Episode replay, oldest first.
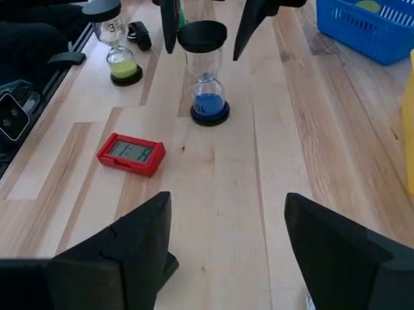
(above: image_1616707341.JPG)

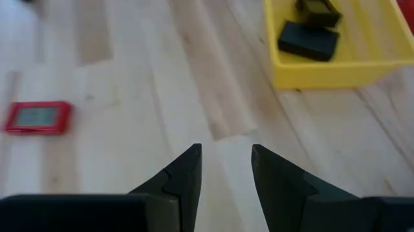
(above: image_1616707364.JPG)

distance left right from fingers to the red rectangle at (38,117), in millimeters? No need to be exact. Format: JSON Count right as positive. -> {"right_mm": -194}
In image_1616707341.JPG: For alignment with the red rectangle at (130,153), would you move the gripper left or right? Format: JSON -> {"answer": "left"}
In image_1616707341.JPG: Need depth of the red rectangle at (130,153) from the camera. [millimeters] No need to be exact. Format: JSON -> {"answer_mm": 290}
